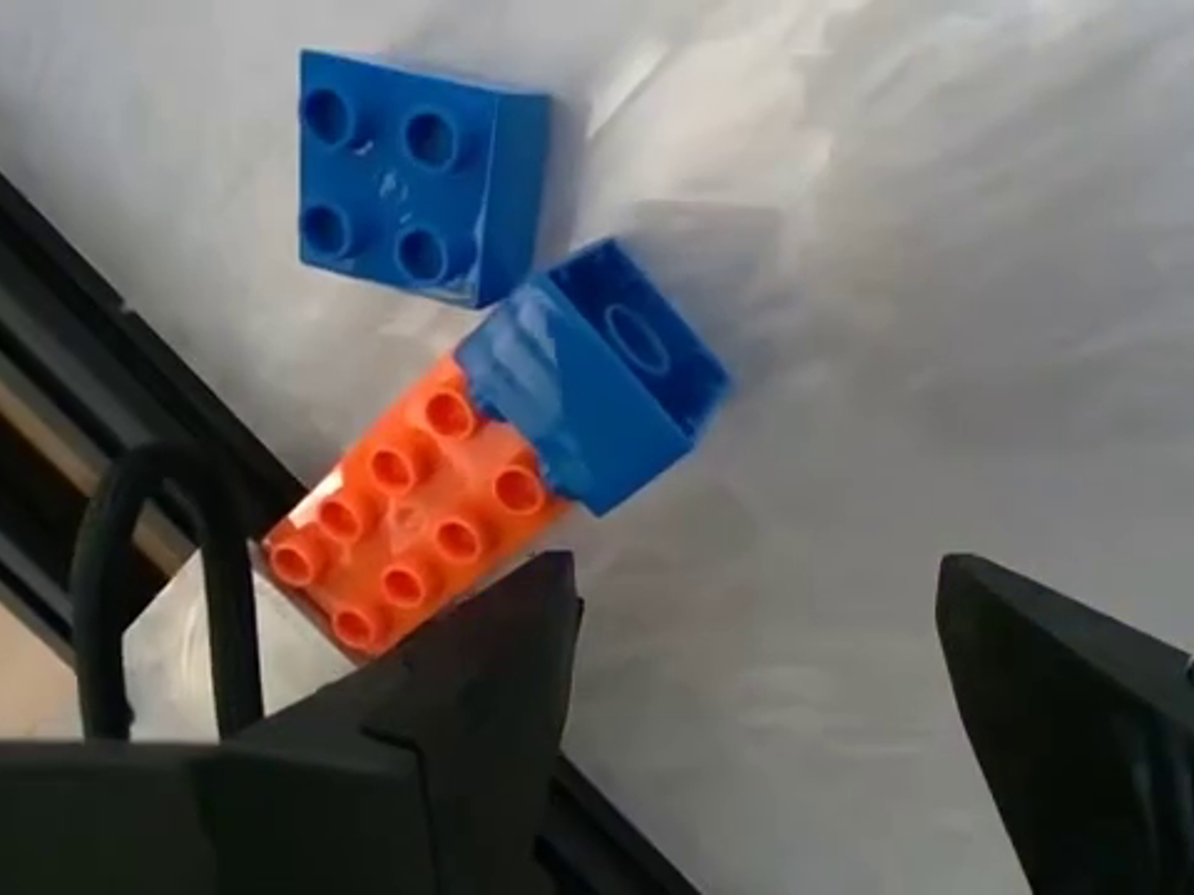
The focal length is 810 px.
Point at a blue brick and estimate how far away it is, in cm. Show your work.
Pixel: (424, 147)
Opposite edges: (301, 160), (538, 207)
Span in pixels = √((538 - 301)² + (207 - 160)²) = 242 px
Real span ≈ 3.6 cm
Depth = focal length · real span / span in pixels = 810 · 3.6 / 242 = 12.0 cm
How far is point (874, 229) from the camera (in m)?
0.121
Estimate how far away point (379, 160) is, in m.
0.118
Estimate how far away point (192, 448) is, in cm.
15.6
